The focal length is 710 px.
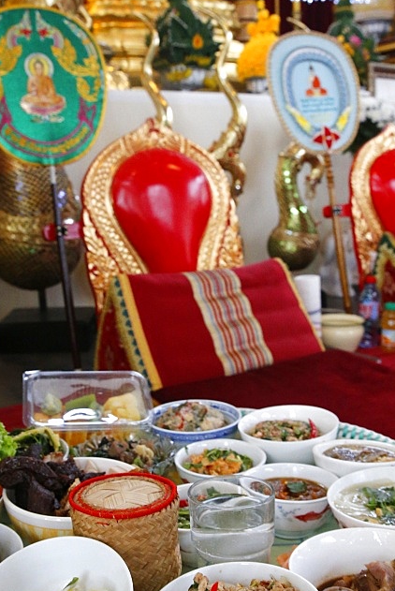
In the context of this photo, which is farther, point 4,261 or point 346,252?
point 346,252

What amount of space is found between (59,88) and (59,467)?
58.5 inches

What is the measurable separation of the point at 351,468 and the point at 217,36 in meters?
3.98

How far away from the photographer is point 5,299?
3443 millimetres

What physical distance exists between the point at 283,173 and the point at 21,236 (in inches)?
54.3

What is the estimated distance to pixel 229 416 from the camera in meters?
1.26

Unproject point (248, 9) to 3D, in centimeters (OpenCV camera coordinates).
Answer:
(43, -244, 604)

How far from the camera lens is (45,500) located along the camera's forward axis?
2.69ft

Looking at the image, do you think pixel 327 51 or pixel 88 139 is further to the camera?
pixel 327 51

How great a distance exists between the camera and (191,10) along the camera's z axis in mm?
3423

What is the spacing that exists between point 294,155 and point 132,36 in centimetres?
155

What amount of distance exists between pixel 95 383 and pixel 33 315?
1.98 metres

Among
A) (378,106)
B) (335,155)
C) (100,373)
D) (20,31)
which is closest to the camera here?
(100,373)

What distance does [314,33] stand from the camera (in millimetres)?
2910

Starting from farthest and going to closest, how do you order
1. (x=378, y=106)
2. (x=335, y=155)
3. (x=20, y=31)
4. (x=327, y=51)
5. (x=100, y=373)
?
(x=335, y=155), (x=378, y=106), (x=327, y=51), (x=20, y=31), (x=100, y=373)

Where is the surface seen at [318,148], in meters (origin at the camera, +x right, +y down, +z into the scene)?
(0.48, -0.58, 2.79)

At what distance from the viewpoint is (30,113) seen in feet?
6.63

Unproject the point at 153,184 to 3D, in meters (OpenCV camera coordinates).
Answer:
(-0.14, -0.35, 2.21)

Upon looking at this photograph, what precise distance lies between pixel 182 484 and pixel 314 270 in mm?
3366

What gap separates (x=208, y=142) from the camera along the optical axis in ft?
12.7

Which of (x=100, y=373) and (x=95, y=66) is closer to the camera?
(x=100, y=373)

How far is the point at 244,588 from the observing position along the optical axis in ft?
2.21

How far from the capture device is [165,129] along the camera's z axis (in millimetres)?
2416
